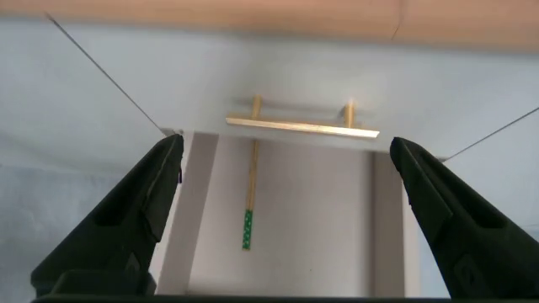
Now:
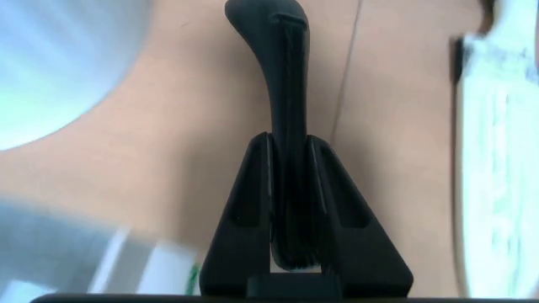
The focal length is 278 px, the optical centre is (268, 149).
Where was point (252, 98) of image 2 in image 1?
out of view
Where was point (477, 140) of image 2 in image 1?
out of view
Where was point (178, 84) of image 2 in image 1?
out of view
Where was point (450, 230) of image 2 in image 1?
out of view
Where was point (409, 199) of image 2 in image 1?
out of view
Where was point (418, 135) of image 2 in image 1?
out of view
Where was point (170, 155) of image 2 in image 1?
out of view
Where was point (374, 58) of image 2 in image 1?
out of view
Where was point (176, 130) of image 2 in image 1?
out of view
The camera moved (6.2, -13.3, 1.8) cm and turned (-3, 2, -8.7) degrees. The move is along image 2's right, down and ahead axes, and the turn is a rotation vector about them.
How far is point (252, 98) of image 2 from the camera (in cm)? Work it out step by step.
In image 1: out of view, so can't triangulate
Estimated depth ≈ 17.5 cm
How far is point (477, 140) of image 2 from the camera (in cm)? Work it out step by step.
In image 1: out of view, so can't triangulate
Estimated depth ≈ 16.8 cm
